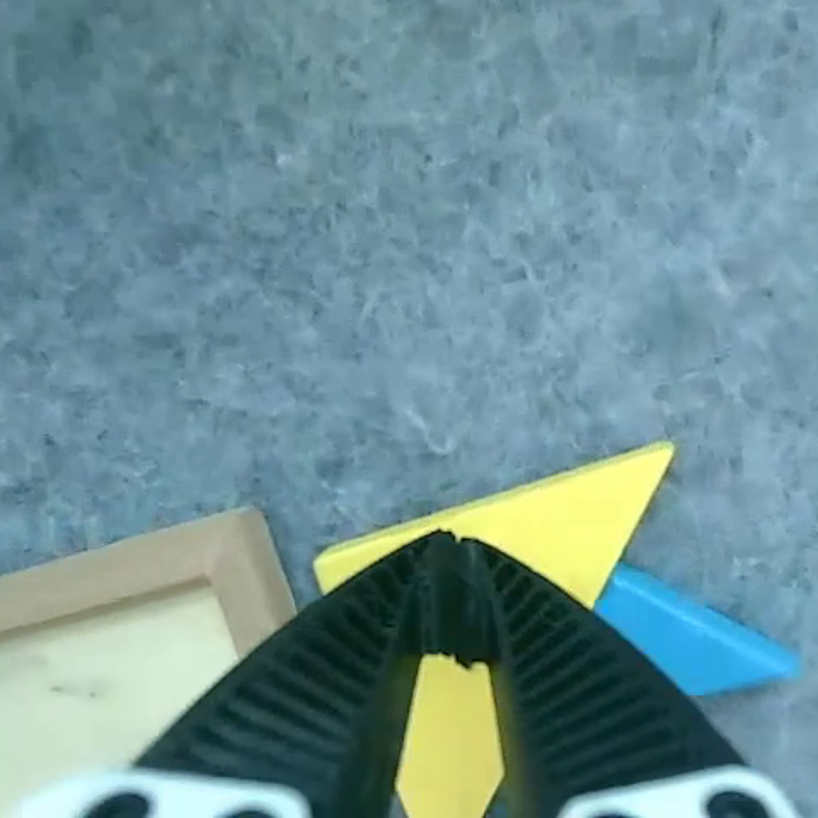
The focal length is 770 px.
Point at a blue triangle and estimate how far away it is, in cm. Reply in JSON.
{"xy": [708, 651], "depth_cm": 13.1}
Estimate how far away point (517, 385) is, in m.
0.141
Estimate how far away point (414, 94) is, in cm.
13.8
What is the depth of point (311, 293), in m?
0.145
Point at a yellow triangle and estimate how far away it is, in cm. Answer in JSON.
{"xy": [566, 524], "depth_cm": 13.4}
